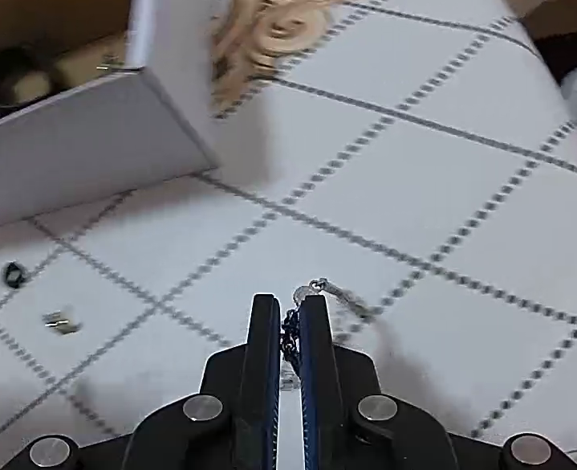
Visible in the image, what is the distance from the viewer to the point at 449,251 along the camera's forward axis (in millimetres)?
176

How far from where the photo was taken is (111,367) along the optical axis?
194 mm

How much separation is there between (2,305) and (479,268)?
221mm

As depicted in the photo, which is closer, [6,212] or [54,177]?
[54,177]

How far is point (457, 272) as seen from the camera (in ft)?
0.564

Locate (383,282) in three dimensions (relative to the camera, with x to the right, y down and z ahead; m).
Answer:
(0.035, 0.018, 0.178)

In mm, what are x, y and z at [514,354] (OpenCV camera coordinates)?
(77, 43, 156)

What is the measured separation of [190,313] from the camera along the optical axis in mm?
194

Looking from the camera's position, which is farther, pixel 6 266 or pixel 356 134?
pixel 6 266

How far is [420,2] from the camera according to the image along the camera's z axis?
0.222 metres

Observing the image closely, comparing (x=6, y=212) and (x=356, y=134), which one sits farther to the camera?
(x=6, y=212)

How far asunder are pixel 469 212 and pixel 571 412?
0.276ft

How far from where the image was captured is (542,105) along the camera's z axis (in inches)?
7.26

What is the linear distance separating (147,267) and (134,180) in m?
0.041

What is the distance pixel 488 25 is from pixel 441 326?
0.142 m

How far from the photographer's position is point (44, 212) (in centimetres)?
23.4

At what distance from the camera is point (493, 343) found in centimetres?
15.9
